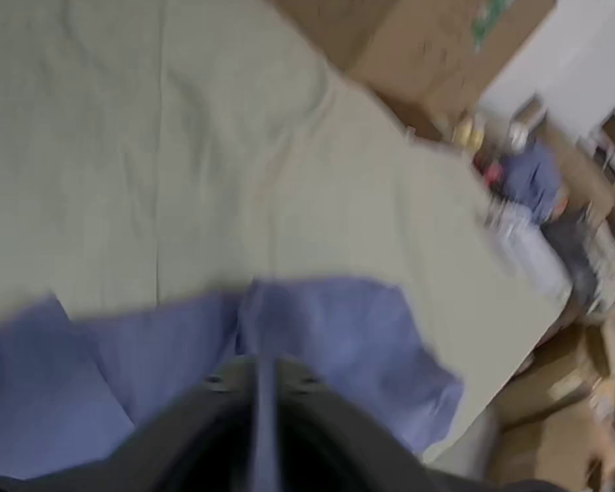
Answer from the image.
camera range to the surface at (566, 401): 93.1cm
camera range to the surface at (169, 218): 26.4cm
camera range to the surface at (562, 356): 93.1cm
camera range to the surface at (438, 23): 65.6cm
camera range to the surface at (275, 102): 45.7cm
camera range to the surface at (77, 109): 26.1cm
